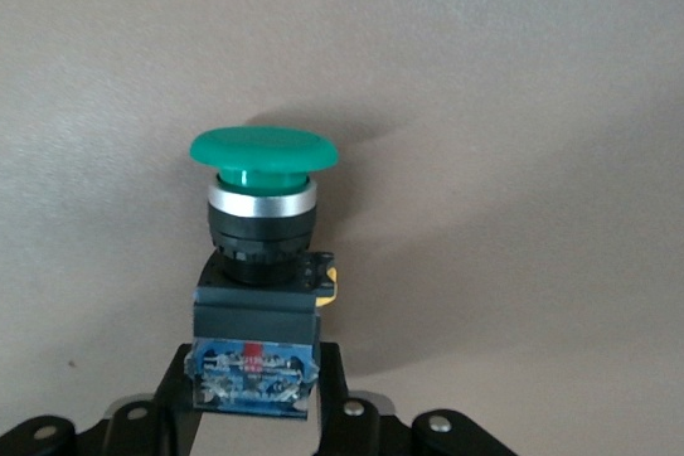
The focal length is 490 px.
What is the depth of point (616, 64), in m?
0.13
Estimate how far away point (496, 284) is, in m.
0.15
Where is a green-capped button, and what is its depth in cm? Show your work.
Pixel: (265, 161)
Edges: (197, 160), (336, 160)
Span in pixels = 336 - 197 = 139 px
Actual span: about 3.6 cm
Distance from the camera = focal length * actual span / span in pixels = 490 * 3.6 / 139 = 12.7 cm
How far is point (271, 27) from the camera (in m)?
0.14
